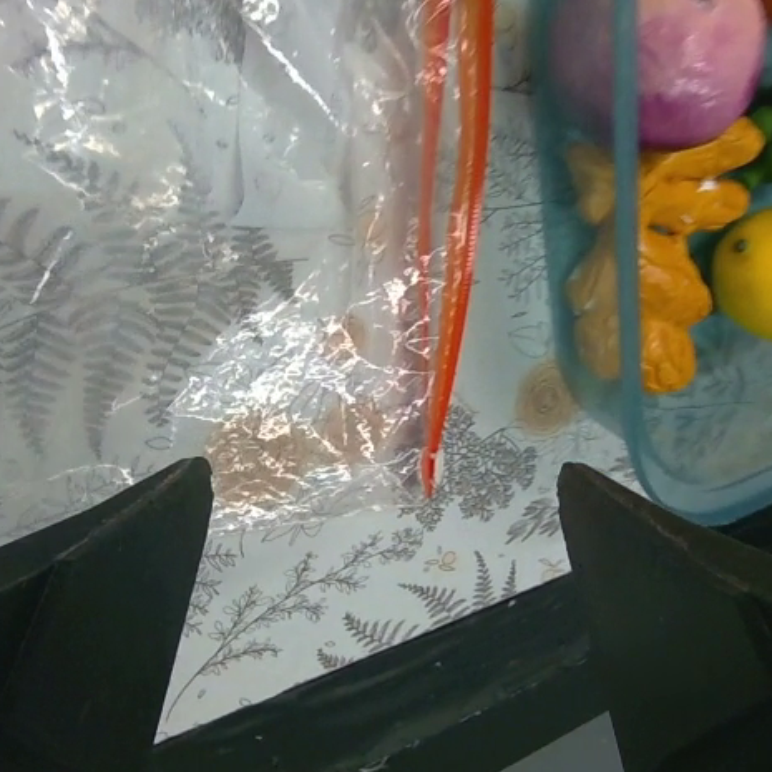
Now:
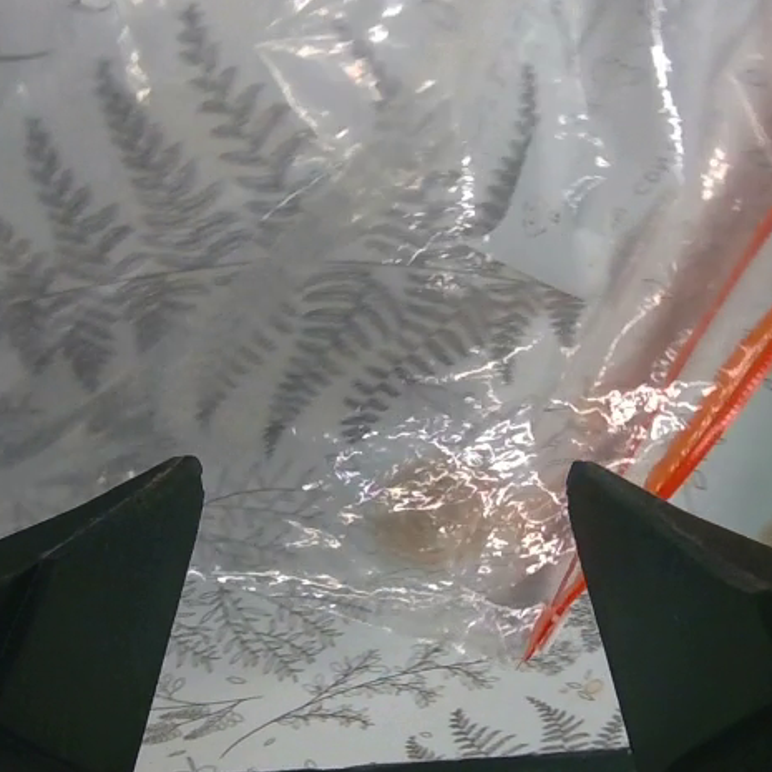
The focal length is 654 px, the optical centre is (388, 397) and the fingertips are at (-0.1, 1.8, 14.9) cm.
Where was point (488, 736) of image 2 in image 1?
[383, 627]
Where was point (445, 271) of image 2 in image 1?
[177, 277]
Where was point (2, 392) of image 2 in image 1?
out of view
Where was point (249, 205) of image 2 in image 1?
[4, 277]
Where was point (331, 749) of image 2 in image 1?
[256, 683]
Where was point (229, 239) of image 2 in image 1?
[0, 306]
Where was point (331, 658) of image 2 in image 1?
[220, 604]
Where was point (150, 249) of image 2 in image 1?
out of view
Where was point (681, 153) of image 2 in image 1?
[332, 114]
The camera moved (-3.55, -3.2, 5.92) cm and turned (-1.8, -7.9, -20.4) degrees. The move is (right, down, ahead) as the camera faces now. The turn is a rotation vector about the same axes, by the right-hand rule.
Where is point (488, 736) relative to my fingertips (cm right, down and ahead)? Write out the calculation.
Same point in image 1: (383, 627)
Lens distortion: small
Corrected for the turn = (383, 627) rotated by (1.8, 7.9, 20.4) degrees = (395, 604)
Disparity in y = 604 - 736 = -132 px
Pixels from centre = 604 - 397 = 207 px
Depth = (focal length × move down - pixels from centre × move ahead) / disparity = (654 × (-3.2) - 207 × 5.92) / (-132) = (-2092.8 - 1225.44) / (-132) = -3318.24 / (-132) = 25.1 cm
Right of the camera = (x - centre x) × depth / focal length = (488 - 388) × 25.1 / 654 = 3.8 cm
Down from the camera = (y - centre y) × depth / focal length = (736 - 397) × 25.1 / 654 = 13.0 cm
Offset = (right, down, depth) - fingertips = (3.8, 13.0, 25.1) - (-0.1, 1.8, 14.9) = (3.9, 11.2, 10.2) cm
If I closed now, would that point be between the fingertips? no
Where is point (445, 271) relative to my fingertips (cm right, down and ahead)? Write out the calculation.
Same point in image 1: (177, 277)
Lens distortion: small
Corrected for the turn = (177, 277) rotated by (1.8, 7.9, 20.4) degrees = (327, 211)
Disparity in x = 327 - 445 = -118 px
Pixels from centre = 327 - 388 = -61 px
Depth = (focal length × move right - pixels from centre × move ahead) / disparity = (654 × (-3.55) - (-61) × 5.92) / (-118) = (-2321.7 - (-361.12)) / (-118) = -1960.58 / (-118) = 16.6 cm
Right of the camera = (x - centre x) × depth / focal length = (445 - 388) × 16.6 / 654 = 1.4 cm
Down from the camera = (y - centre y) × depth / focal length = (271 - 397) × 16.6 / 654 = -3.2 cm
Offset = (right, down, depth) - fingertips = (1.4, -3.2, 16.6) - (-0.1, 1.8, 14.9) = (1.5, -5.0, 1.7) cm
If I closed now, would that point be between the fingertips? no
